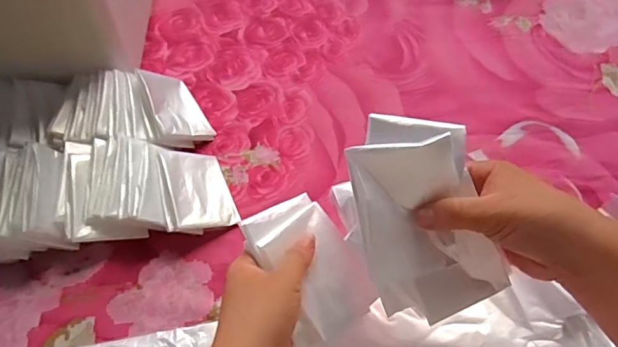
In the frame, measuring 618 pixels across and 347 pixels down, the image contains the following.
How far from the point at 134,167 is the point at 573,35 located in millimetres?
564

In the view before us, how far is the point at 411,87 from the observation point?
553 mm

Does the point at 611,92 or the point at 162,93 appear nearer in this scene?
the point at 162,93

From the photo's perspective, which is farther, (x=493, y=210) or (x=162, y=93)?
(x=162, y=93)

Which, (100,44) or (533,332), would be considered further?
(100,44)

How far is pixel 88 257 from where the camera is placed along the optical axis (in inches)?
16.47

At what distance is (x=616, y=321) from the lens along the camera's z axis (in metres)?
0.272

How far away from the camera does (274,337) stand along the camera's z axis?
276 mm

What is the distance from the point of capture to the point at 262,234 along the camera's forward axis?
1.085ft

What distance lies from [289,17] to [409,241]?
41.0 cm

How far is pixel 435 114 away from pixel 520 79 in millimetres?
122

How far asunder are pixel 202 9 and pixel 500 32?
39.0 centimetres

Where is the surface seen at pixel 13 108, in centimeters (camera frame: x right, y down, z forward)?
(-29.7, -6.5, 47.0)

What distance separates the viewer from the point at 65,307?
394mm

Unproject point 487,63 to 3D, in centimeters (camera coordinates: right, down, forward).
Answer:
(22.1, -13.6, 57.8)

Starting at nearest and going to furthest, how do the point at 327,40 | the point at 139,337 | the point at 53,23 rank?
the point at 139,337 < the point at 53,23 < the point at 327,40

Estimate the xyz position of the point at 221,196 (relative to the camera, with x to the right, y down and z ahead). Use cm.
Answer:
(-8.4, 2.2, 45.1)

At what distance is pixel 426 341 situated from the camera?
375 millimetres

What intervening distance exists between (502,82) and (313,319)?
392 mm

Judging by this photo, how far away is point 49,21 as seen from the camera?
0.457 metres

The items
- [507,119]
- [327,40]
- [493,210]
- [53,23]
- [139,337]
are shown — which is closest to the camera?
[493,210]

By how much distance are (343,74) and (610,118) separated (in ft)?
1.012

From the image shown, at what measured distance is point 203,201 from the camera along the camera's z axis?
43.8 centimetres
